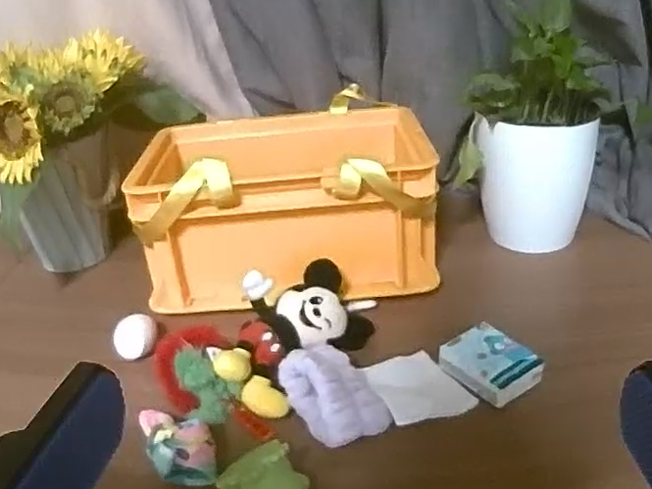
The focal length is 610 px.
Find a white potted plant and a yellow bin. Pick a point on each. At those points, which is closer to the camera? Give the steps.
White potted plant: pixel (538, 112), depth ≈ 60.6 cm
Yellow bin: pixel (282, 191), depth ≈ 52.4 cm
Compare the depths: 52.4 < 60.6
Closer to the camera: yellow bin
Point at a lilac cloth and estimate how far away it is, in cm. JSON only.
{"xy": [331, 395], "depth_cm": 39.7}
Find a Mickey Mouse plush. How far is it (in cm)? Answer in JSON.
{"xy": [310, 311], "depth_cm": 48.7}
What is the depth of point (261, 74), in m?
0.789
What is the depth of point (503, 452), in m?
0.393
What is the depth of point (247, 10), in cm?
69.4
